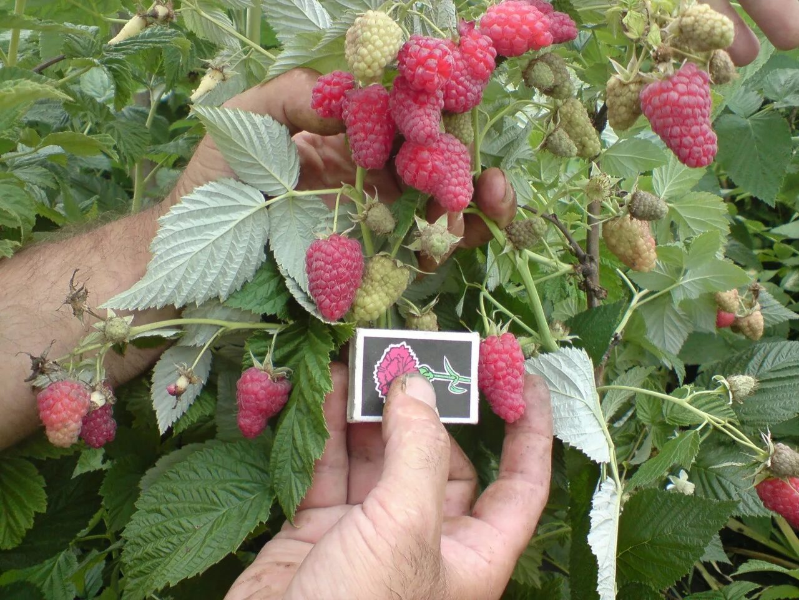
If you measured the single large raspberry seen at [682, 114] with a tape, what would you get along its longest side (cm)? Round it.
Roughly 4 centimetres.
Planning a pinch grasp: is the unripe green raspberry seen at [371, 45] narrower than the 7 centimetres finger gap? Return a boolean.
True
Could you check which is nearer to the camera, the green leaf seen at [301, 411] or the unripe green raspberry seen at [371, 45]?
It looks like the unripe green raspberry is nearer.
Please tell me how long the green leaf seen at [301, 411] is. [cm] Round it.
Around 9 centimetres long.
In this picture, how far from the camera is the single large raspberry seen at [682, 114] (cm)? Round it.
35 centimetres, roughly.
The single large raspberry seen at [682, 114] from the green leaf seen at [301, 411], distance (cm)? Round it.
Straight line: 20 centimetres.
